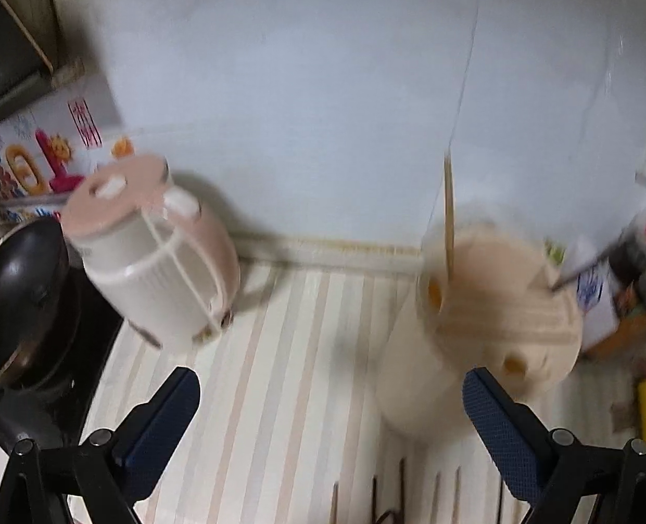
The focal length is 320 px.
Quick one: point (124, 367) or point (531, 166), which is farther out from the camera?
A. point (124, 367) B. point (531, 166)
A.
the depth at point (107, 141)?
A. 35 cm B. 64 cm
A.
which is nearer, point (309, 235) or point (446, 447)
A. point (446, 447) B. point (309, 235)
A.
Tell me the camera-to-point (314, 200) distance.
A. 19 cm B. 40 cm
B.
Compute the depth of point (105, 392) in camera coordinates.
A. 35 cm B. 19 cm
A.
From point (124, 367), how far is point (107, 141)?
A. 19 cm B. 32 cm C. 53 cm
B.
